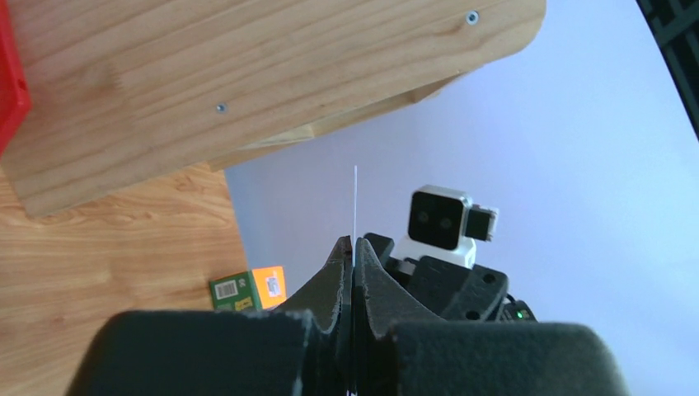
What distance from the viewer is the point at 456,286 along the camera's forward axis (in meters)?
0.229

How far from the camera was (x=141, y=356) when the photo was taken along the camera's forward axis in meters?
0.030

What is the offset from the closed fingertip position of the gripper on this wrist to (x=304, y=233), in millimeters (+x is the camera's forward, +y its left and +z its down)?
(632, 111, 51)

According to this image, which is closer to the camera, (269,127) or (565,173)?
(269,127)

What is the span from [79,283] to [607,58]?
3.046 ft

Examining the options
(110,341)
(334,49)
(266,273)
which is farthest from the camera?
(266,273)

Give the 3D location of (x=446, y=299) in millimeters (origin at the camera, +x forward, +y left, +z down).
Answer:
(224, -57, 62)

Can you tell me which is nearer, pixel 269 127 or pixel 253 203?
pixel 269 127

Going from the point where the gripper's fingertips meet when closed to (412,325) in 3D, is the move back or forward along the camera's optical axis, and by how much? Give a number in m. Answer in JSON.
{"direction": "back", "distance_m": 0.117}

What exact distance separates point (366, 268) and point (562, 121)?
0.755m

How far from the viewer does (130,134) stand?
0.991 ft

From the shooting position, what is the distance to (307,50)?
0.282 m

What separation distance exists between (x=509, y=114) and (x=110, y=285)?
73.1 centimetres

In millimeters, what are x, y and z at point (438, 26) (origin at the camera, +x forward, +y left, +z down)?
(274, -64, -135)

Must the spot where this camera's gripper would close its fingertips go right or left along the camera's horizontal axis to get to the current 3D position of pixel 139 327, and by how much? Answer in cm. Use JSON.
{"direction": "left", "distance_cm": 1.8}

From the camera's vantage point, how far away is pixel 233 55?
0.286 m

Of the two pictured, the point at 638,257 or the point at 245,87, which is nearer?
the point at 245,87

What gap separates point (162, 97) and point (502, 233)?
0.640m

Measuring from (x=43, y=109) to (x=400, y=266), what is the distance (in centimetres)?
32.9

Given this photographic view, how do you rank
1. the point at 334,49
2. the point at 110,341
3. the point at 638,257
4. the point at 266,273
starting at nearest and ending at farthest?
the point at 110,341 → the point at 334,49 → the point at 266,273 → the point at 638,257

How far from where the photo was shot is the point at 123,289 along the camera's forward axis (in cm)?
40.1

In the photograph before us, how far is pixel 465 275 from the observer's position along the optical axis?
9.18 inches

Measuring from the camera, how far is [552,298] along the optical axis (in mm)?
696

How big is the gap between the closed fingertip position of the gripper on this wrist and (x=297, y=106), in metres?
0.177

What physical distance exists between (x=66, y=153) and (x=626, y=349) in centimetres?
91.1

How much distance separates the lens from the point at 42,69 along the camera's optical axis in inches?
11.68

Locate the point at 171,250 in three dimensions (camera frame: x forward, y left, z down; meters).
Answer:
(0.504, 0.262, 0.069)
